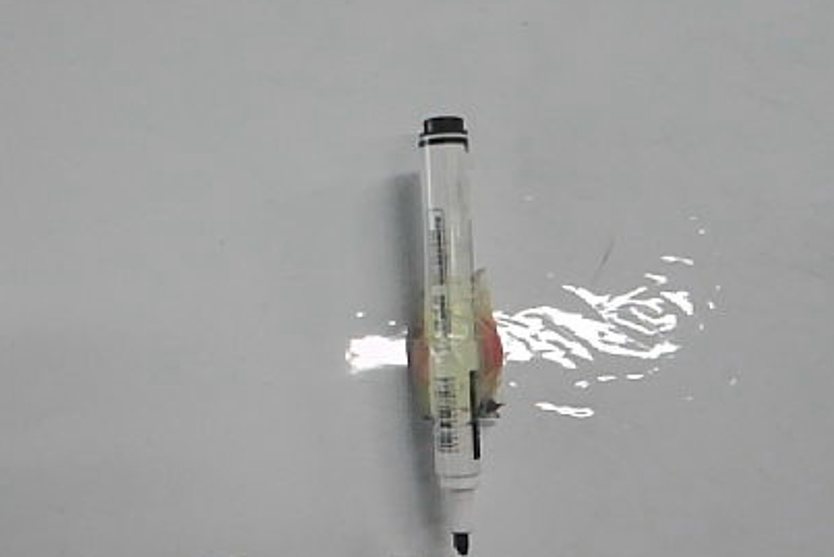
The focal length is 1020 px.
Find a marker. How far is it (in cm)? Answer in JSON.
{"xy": [448, 230], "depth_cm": 31.5}
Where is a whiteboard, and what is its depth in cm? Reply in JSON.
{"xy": [34, 199], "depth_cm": 33.4}
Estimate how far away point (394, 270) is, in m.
0.34
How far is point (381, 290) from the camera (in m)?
0.34
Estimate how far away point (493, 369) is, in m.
0.32
